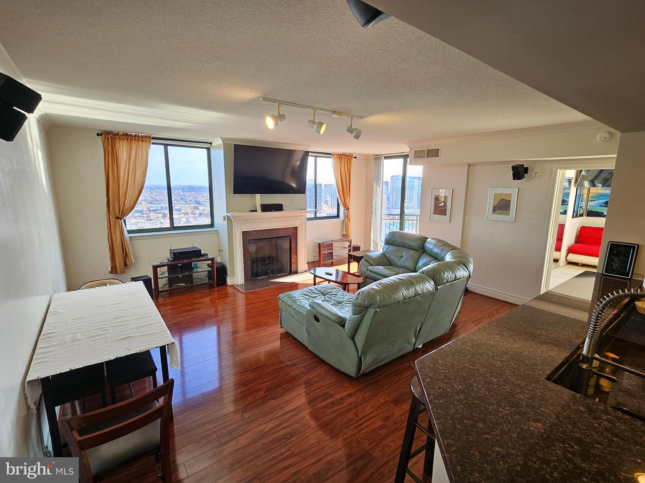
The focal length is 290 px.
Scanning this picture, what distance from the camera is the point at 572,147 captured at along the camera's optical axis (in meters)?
3.50

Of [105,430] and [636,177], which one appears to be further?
[636,177]

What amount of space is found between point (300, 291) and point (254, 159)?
2.74 metres

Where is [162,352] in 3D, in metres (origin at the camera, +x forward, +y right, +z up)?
(2.09, -1.13, -0.79)

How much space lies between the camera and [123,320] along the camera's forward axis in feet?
7.34

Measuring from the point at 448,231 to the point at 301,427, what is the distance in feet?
13.6

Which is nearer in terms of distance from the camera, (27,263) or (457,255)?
(27,263)

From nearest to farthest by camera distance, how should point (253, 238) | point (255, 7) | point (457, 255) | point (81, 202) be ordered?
1. point (255, 7)
2. point (457, 255)
3. point (81, 202)
4. point (253, 238)

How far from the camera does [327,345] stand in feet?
9.44

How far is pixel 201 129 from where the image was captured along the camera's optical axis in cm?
424

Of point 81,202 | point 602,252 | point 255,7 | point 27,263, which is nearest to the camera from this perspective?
point 255,7

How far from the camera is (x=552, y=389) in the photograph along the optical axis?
1076 mm

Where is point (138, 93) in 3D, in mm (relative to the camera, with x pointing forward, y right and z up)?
(2553, -1597, 1280)

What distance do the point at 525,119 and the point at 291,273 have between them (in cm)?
452

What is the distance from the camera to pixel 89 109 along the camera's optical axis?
3.11m

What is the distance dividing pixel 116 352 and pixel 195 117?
8.88ft

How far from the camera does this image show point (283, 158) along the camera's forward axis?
18.4 feet

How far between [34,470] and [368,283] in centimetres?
413

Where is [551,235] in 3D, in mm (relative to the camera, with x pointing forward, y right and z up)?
(4113, 3197, 77)

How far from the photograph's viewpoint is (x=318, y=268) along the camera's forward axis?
5.23 m

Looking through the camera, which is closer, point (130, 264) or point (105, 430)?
point (105, 430)

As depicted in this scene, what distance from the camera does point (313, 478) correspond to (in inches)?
70.3

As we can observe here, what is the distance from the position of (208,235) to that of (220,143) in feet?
5.50
